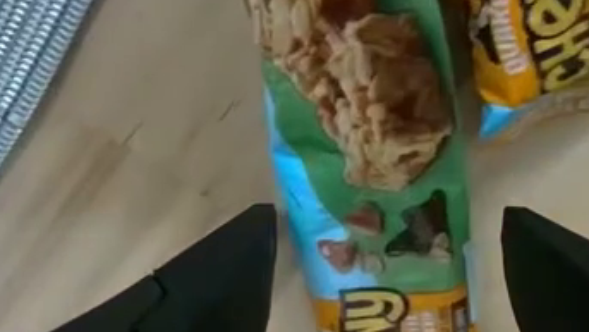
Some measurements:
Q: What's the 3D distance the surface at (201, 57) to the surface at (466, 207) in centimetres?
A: Somewhere around 5.2 cm.
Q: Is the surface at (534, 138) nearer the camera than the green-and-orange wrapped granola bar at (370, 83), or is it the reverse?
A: Closer: the green-and-orange wrapped granola bar at (370, 83)
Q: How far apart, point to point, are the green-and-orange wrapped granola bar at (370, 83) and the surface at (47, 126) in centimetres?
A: I get 5.4 cm.
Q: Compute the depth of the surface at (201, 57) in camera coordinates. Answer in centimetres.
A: 9.5 cm.
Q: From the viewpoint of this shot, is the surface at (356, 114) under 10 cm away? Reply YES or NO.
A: YES
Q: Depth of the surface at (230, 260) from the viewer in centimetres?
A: About 8.2 cm from the camera.
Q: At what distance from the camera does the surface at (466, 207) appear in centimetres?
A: 9.5 cm, roughly.
